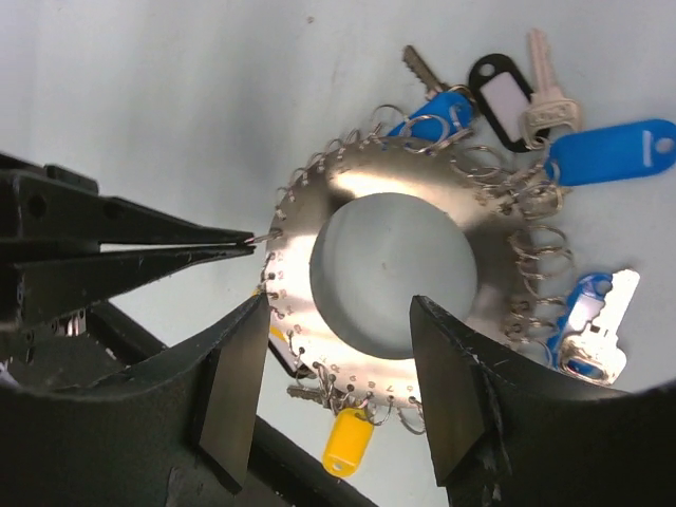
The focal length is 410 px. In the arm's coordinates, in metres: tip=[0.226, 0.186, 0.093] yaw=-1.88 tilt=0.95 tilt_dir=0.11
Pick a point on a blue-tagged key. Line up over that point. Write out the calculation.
Blue-tagged key: at (630, 150)
Where the gripper would land: (415, 280)
Error right in the picture ≈ 0.093 m
Error up in the picture ≈ 0.057 m
Picture right, in the arm's axes = (cos(yaw), sin(yaw)) = (cos(-1.88), sin(-1.88)) = (-0.304, -0.953)
Picture up, in the arm's axes = (-sin(yaw), cos(yaw)) = (0.953, -0.304)
Move = error right * picture right + error up * picture up = 0.093 * (-0.304, -0.953) + 0.057 * (0.953, -0.304) = (0.026, -0.106) m
Target = tip + move = (0.226, 0.186) + (0.026, -0.106) = (0.252, 0.080) m
Length of the move = sqrt(0.026^2 + (-0.106)^2) = 0.109 m
Already lined up (within 0.02 m)? 0.109 >= 0.02, so no
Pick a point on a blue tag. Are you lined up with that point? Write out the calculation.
Blue tag: at (430, 129)
Where the gripper would land: (415, 280)
Error right in the picture ≈ 0.010 m
Error up in the picture ≈ 0.076 m
Picture right, in the arm's axes = (cos(yaw), sin(yaw)) = (cos(-1.88), sin(-1.88)) = (-0.304, -0.953)
Picture up, in the arm's axes = (-sin(yaw), cos(yaw)) = (0.953, -0.304)
Move = error right * picture right + error up * picture up = 0.010 * (-0.304, -0.953) + 0.076 * (0.953, -0.304) = (0.069, -0.033) m
Target = tip + move = (0.226, 0.186) + (0.069, -0.033) = (0.295, 0.153) m
Length of the move = sqrt(0.069^2 + (-0.033)^2) = 0.076 m
Lined up (within 0.02 m)? 0.076 >= 0.02, so no
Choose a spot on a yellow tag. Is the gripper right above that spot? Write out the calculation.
Yellow tag: at (351, 433)
Where the gripper would land: (415, 280)
Error right in the picture ≈ -0.038 m
Error up in the picture ≈ -0.091 m
Picture right, in the arm's axes = (cos(yaw), sin(yaw)) = (cos(-1.88), sin(-1.88)) = (-0.304, -0.953)
Picture up, in the arm's axes = (-sin(yaw), cos(yaw)) = (0.953, -0.304)
Move = error right * picture right + error up * picture up = -0.038 * (-0.304, -0.953) + (-0.091) * (0.953, -0.304) = (-0.075, 0.064) m
Target = tip + move = (0.226, 0.186) + (-0.075, 0.064) = (0.151, 0.250) m
Length of the move = sqrt((-0.075)^2 + 0.064^2) = 0.099 m
Lined up (within 0.02 m)? 0.099 >= 0.02, so no
